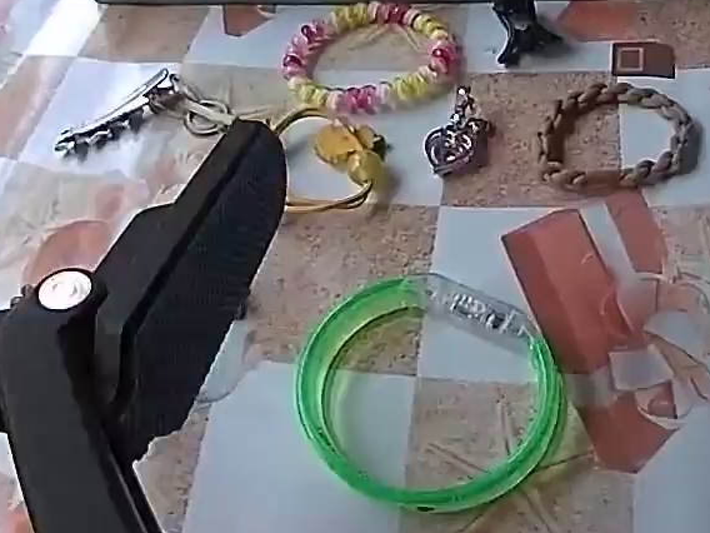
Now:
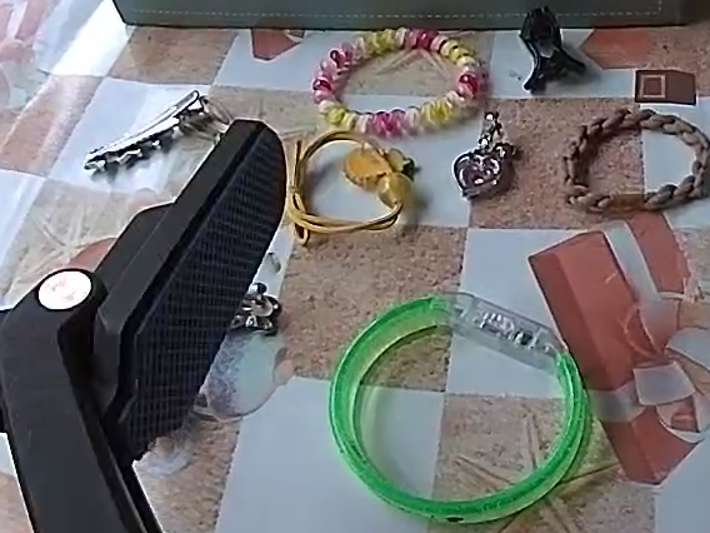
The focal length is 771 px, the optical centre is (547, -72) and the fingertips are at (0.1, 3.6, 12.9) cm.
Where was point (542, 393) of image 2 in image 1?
[516, 378]
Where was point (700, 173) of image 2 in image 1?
[679, 148]
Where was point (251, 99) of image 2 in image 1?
[221, 76]
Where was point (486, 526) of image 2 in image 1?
[459, 515]
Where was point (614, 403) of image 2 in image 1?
[590, 388]
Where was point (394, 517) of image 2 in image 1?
[366, 506]
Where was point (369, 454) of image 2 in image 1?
[339, 441]
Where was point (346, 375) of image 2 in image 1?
[315, 359]
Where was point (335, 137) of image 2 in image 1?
[305, 113]
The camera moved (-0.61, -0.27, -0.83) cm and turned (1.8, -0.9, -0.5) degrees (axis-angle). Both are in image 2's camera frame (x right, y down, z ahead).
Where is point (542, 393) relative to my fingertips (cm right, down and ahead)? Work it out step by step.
In image 1: (516, 378)
Lens distortion: too large to triangulate
Estimated depth ≈ 20.6 cm
Right of the camera ≈ -0.1 cm
Down from the camera ≈ 14.3 cm
Offset = (right, down, depth) − fingertips = (-0.1, 14.3, 20.6) − (0.1, 3.6, 12.9) = (-0.2, 10.7, 7.7) cm
Would the fingertips close on that exact spot? no
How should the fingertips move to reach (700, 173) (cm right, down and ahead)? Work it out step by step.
In image 1: (679, 148)
Lens distortion: too large to triangulate
Estimated depth ≈ 26.9 cm
Right of the camera ≈ 5.6 cm
Down from the camera ≈ 9.0 cm
Offset = (right, down, depth) − fingertips = (5.6, 9.0, 26.9) − (0.1, 3.6, 12.9) = (5.5, 5.4, 14.0) cm
Would the fingertips close on that exact spot? no
